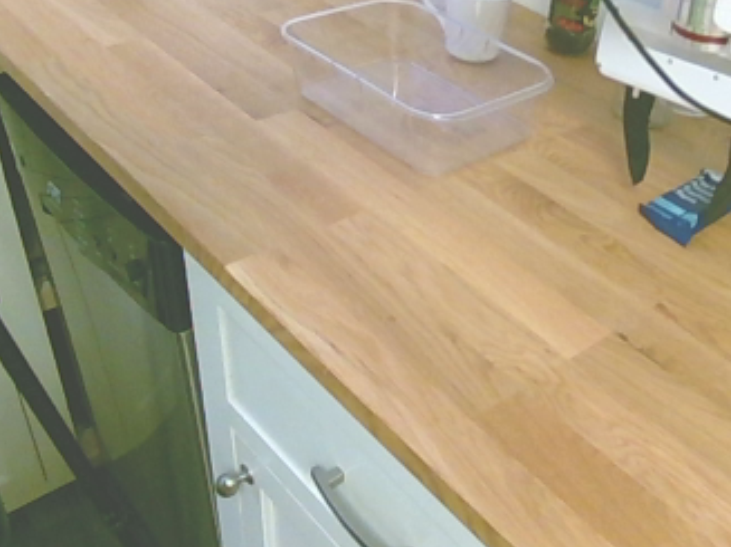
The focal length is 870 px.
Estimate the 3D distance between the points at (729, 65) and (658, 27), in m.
0.07
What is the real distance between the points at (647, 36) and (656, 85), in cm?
4.2
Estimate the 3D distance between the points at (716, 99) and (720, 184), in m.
0.08
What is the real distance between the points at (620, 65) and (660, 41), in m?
0.05
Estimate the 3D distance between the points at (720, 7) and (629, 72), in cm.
12.3
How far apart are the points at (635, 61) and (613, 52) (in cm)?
2.5
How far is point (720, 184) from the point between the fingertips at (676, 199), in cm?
6.2
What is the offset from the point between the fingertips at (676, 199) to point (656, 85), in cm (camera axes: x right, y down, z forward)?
-3.0, -9.4, -5.5
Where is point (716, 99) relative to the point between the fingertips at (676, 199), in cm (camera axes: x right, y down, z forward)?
1.2, -7.5, -9.3
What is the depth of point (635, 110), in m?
0.78
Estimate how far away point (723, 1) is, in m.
0.65
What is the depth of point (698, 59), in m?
0.71
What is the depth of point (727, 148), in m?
0.73
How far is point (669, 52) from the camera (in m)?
0.73
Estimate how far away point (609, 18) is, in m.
0.76
